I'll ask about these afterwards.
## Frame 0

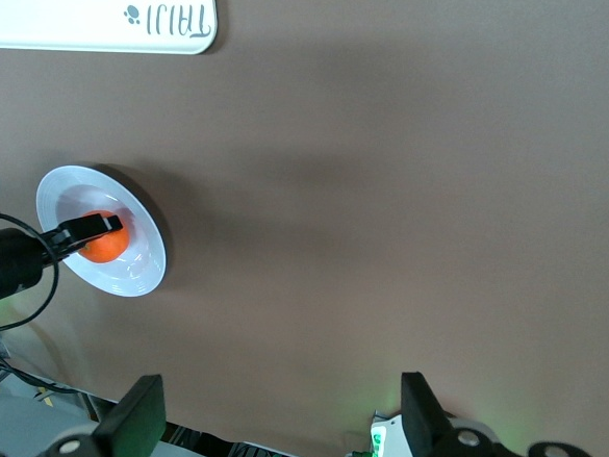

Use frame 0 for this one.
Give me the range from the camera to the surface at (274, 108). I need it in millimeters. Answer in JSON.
{"value_mm": 453}
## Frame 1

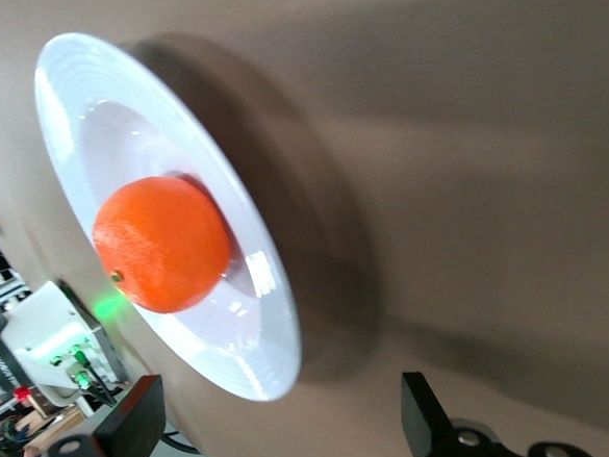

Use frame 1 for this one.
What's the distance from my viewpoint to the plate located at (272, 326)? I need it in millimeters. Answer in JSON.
{"value_mm": 200}
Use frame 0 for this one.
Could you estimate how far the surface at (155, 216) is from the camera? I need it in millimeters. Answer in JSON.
{"value_mm": 591}
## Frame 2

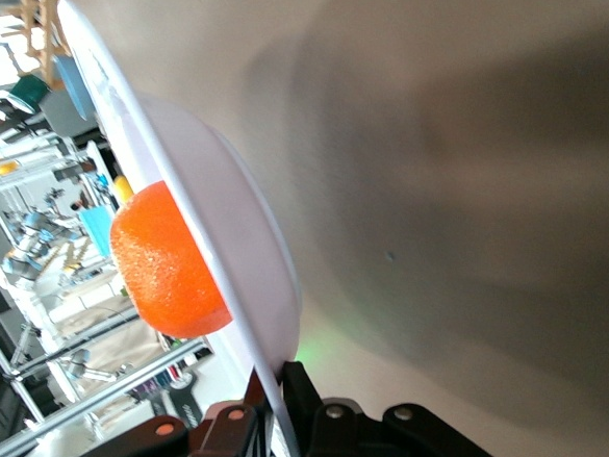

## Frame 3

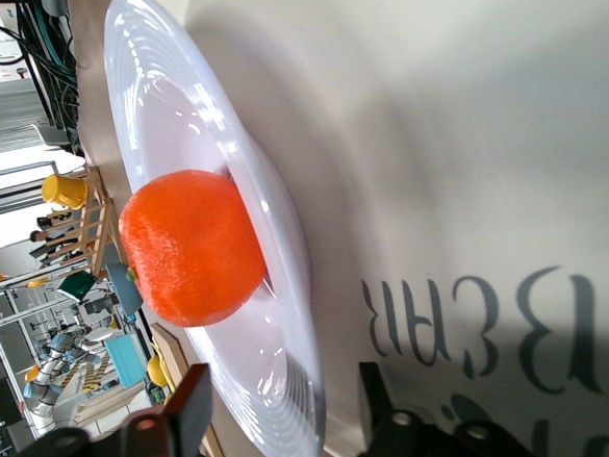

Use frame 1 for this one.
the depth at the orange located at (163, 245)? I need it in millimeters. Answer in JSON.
{"value_mm": 192}
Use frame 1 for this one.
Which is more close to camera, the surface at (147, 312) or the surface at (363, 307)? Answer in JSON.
{"value": "surface at (363, 307)"}
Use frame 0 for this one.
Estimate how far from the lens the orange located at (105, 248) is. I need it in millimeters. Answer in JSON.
{"value_mm": 573}
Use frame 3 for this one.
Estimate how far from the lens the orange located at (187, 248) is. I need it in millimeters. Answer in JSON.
{"value_mm": 160}
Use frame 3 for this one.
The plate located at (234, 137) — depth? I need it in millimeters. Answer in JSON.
{"value_mm": 108}
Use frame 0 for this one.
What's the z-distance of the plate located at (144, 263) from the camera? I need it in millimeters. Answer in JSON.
{"value_mm": 619}
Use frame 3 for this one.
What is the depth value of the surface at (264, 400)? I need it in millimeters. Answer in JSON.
{"value_mm": 208}
